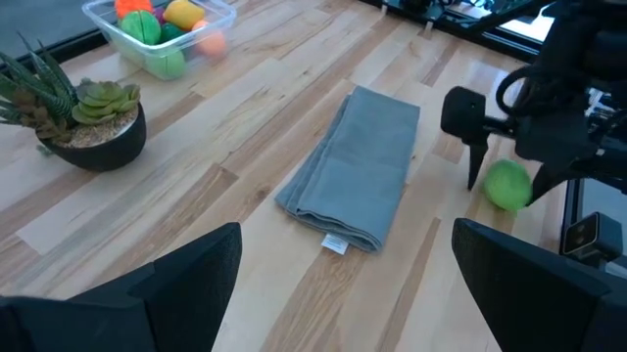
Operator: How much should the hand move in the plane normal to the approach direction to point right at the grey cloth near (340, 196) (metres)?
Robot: 0.016m right; 0.084m down
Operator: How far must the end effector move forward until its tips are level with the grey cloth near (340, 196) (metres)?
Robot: about 0.233m
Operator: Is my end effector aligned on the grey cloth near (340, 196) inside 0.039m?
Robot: no
